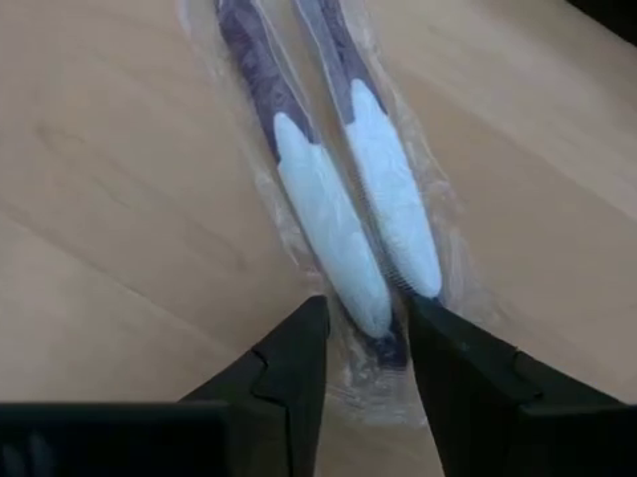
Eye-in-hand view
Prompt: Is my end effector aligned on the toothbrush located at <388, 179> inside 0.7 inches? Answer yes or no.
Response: no

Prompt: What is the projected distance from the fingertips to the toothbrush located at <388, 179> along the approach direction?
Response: Estimated 0.008 meters.

